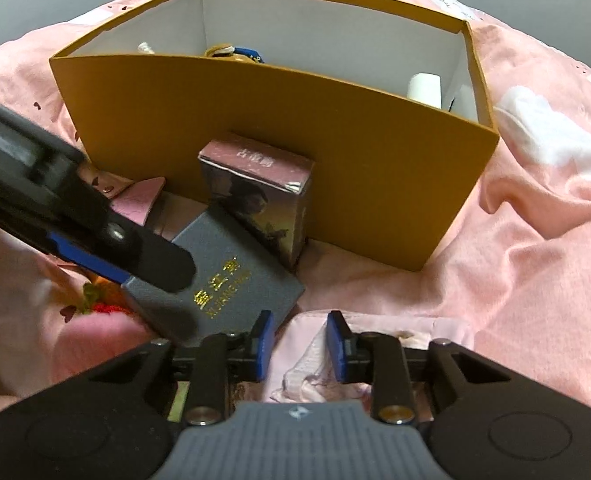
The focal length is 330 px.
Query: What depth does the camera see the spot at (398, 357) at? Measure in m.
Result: 0.084 metres
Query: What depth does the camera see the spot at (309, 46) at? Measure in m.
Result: 0.319 metres
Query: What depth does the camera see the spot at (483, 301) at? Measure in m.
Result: 0.174 metres
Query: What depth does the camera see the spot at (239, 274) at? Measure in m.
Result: 0.176 metres
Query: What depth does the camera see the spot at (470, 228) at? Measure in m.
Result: 0.196 metres
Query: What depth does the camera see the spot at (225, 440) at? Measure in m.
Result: 0.047 metres
